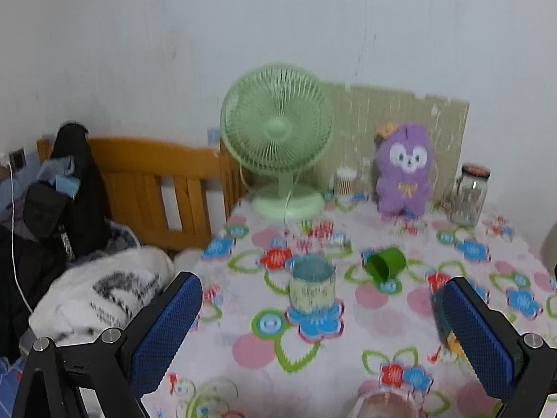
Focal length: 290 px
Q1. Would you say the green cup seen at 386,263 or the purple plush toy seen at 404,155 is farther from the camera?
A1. The purple plush toy.

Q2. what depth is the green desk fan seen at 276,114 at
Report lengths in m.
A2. About 0.495 m.

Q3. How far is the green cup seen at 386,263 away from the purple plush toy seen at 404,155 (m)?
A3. About 0.286 m.

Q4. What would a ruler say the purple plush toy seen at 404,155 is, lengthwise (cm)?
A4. About 21.2 cm.

